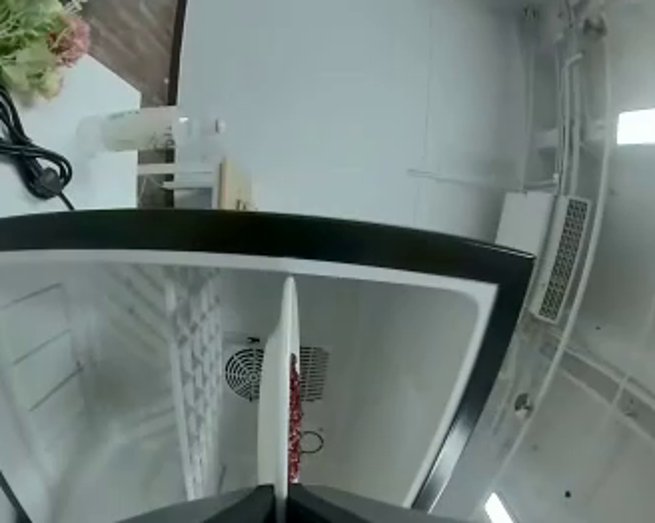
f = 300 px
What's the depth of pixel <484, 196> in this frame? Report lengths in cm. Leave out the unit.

258.7

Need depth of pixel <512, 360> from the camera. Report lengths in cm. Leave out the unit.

226.8

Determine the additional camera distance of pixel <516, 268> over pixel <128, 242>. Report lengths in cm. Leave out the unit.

2.9

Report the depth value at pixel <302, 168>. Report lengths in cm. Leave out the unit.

240.3

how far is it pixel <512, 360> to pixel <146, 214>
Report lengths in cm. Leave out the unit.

278.7

